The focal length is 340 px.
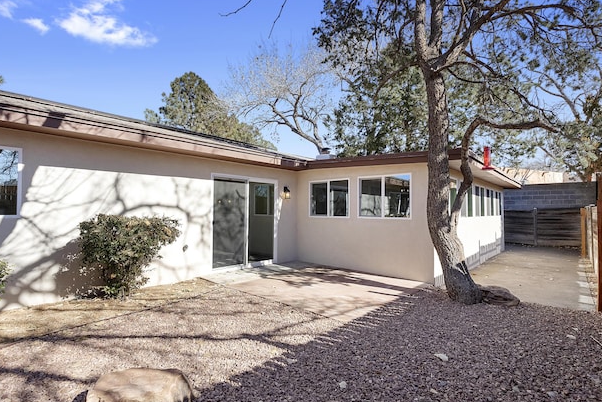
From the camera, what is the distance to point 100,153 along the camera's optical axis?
5.52 meters

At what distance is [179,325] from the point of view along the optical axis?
407cm

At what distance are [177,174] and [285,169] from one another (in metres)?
2.83

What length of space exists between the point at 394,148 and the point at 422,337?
40.0 feet

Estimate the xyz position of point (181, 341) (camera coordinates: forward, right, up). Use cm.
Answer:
(359, -127, -150)

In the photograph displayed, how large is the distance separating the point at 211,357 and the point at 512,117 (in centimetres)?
702

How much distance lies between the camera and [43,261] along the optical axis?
4916mm

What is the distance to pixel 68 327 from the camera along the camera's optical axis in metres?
3.98

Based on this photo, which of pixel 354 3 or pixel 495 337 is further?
pixel 354 3

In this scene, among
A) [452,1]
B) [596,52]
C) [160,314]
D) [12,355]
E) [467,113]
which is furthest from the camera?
[467,113]

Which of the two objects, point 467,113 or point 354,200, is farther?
point 467,113

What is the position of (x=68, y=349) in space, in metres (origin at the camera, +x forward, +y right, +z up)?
(3.35, -2.30, -1.47)

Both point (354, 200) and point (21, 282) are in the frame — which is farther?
point (354, 200)

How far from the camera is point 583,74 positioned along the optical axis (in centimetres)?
624

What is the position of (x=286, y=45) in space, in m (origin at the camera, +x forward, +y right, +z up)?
(16.96, -0.72, 7.80)

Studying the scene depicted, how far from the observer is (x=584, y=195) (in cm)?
1343

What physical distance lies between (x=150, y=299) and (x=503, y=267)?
8.56 m

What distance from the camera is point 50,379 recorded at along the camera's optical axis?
9.15ft

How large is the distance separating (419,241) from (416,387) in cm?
430

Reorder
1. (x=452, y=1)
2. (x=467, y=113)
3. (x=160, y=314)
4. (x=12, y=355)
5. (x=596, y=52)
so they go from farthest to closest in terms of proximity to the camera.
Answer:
1. (x=467, y=113)
2. (x=452, y=1)
3. (x=596, y=52)
4. (x=160, y=314)
5. (x=12, y=355)

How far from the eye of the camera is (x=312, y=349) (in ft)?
11.1

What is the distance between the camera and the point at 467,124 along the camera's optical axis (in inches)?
548

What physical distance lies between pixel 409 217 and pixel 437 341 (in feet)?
11.5
